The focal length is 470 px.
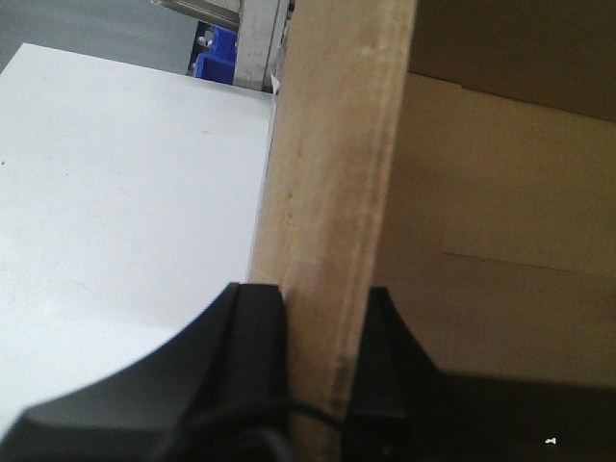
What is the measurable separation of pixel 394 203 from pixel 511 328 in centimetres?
13.4

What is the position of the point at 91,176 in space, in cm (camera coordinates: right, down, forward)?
(-26.9, -4.4, 62.7)

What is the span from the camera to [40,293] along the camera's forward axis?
51.4cm

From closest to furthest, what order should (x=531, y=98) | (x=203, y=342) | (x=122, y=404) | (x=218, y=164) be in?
(x=122, y=404) < (x=203, y=342) < (x=531, y=98) < (x=218, y=164)

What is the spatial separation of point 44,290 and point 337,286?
20.58 inches

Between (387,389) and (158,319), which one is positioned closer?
(387,389)

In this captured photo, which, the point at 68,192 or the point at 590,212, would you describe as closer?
the point at 590,212

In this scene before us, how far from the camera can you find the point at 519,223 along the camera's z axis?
1.237 ft

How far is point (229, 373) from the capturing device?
0.273ft

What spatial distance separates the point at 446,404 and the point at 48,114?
742 mm

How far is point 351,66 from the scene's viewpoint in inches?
3.59

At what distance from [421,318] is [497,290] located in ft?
0.219

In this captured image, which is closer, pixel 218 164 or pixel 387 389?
pixel 387 389

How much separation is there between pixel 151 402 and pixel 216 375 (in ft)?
0.051

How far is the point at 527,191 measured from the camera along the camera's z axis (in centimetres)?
38.0

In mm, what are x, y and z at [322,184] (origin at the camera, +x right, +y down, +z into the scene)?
(5, -5, 95)

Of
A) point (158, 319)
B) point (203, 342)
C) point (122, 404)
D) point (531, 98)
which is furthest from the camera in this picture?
point (158, 319)

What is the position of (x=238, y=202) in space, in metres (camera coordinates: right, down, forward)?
(-0.086, -0.011, 0.685)

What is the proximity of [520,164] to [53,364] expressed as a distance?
1.512 feet

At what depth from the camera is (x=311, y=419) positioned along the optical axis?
0.076 m

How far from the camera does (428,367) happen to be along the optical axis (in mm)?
87

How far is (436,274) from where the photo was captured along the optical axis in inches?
14.43

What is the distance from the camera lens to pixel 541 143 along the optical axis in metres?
0.388
